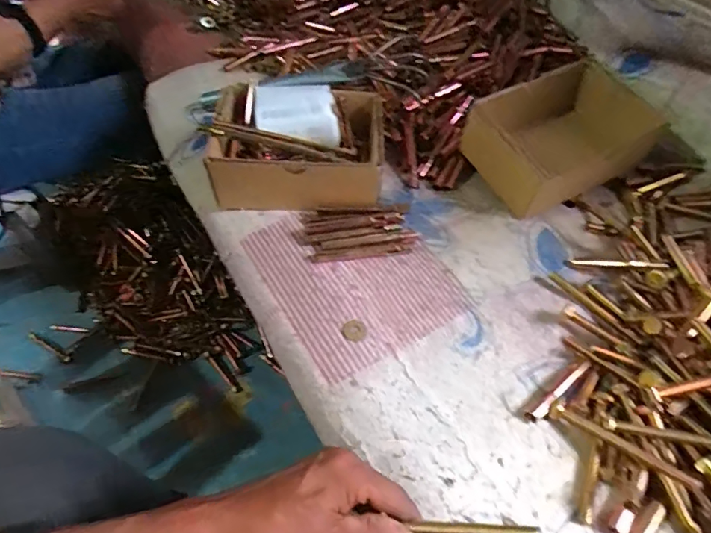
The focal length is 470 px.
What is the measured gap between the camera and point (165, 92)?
69.4 cm

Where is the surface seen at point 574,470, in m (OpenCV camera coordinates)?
(0.172, 0.160, 0.372)

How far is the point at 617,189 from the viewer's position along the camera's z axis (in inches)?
22.84

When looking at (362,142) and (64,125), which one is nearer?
(362,142)

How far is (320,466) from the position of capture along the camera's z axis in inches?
11.42

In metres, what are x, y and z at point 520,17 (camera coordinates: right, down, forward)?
(0.240, -0.363, 0.691)

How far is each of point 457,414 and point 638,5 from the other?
57.7 centimetres

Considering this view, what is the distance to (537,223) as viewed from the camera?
1.774 ft

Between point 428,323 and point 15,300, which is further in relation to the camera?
point 15,300

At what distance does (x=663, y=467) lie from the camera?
34.8cm

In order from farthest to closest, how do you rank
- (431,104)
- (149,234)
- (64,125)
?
(149,234)
(64,125)
(431,104)

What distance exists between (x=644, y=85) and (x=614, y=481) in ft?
1.893

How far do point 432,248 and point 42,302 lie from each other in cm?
89.3

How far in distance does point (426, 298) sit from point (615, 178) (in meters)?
0.303

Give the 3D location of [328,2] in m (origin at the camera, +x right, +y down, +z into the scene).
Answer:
(-0.044, -0.436, 0.783)

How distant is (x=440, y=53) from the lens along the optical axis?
0.651m

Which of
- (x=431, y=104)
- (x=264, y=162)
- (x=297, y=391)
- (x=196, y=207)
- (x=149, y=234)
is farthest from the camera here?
(x=149, y=234)

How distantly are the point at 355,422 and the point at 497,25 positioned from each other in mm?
605

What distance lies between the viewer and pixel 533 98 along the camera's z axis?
22.83 inches

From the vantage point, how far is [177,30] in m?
0.819

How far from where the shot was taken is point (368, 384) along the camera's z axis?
0.409m

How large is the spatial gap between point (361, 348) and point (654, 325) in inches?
10.30

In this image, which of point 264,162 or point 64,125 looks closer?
point 264,162
